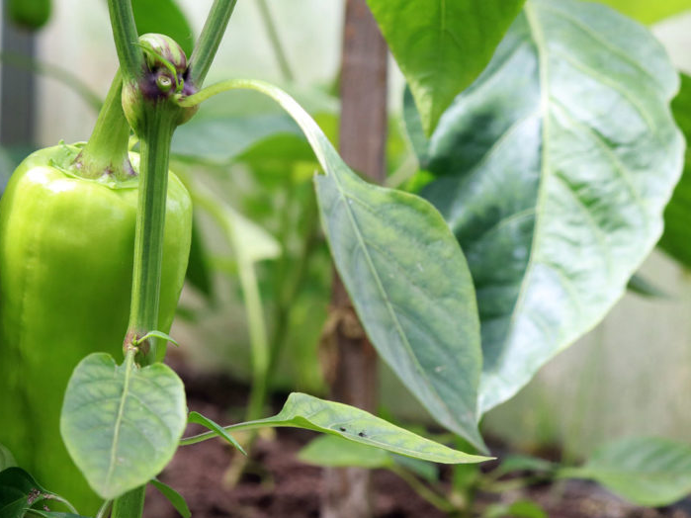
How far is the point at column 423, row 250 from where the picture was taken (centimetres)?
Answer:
37.4 centimetres, roughly.
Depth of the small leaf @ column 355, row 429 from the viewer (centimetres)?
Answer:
Depth: 36.9 centimetres.
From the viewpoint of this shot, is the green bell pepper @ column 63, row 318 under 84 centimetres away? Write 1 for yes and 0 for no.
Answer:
1
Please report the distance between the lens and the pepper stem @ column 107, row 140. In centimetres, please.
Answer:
The pepper stem @ column 107, row 140 sits about 39.2 centimetres away.
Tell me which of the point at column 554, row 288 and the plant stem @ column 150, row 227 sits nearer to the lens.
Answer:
The plant stem @ column 150, row 227 is in front.
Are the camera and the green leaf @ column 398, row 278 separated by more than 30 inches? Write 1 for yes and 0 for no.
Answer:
0
